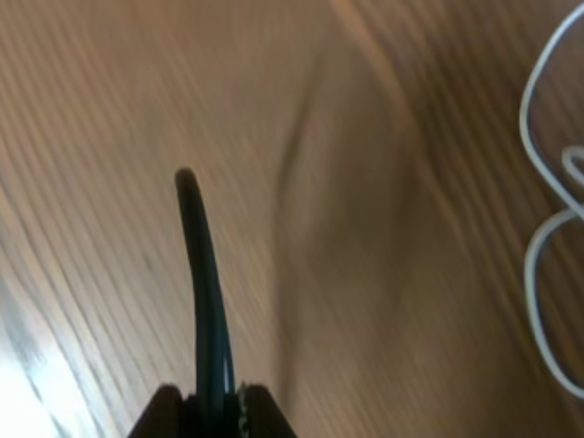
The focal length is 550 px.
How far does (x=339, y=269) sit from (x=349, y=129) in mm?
64

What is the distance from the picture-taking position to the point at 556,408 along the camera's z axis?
0.26 metres

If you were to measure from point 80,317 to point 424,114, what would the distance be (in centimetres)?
18.0

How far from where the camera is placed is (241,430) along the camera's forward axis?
80 millimetres

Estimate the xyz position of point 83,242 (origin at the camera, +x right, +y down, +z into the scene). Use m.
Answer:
(-0.092, 0.010, 0.232)

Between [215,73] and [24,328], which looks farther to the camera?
[215,73]

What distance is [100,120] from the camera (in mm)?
238

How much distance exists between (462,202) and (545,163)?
0.04 m

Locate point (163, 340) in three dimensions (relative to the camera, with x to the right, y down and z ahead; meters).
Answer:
(-0.056, 0.053, 0.234)

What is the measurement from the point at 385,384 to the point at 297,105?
0.428ft

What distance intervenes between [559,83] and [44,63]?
23.9 cm

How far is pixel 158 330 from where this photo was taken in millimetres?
234

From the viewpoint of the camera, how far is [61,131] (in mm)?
235

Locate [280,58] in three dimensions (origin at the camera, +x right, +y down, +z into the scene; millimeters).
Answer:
(-6, -74, 255)

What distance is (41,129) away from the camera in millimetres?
234

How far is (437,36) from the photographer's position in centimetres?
27.0

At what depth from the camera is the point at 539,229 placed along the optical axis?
268 millimetres

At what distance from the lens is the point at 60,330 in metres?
0.23

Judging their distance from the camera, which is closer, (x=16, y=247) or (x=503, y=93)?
(x=16, y=247)

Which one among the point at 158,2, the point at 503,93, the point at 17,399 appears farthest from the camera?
the point at 503,93

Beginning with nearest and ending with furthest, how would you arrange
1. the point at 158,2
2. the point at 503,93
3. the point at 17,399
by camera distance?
the point at 17,399 < the point at 158,2 < the point at 503,93

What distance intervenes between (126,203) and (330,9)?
0.13m

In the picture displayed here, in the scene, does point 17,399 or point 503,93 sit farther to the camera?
point 503,93
